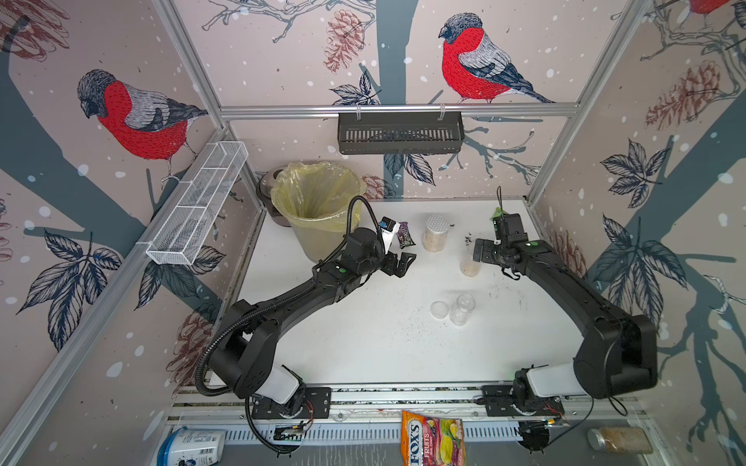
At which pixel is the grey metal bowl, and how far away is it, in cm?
(264, 187), 105.3 cm
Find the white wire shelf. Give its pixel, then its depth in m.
(219, 163), 0.921 m
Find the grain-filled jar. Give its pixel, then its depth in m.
(622, 440), 0.656 m
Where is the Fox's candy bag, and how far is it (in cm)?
(424, 441), 66.9 cm
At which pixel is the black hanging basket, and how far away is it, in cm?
(370, 135), 108.4 cm
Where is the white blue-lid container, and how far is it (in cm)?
(184, 446), 63.8 cm
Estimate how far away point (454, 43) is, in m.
0.832
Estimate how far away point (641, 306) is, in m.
0.716
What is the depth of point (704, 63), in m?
0.556
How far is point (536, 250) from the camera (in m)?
0.605
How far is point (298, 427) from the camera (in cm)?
72.4
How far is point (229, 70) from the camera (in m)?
0.862
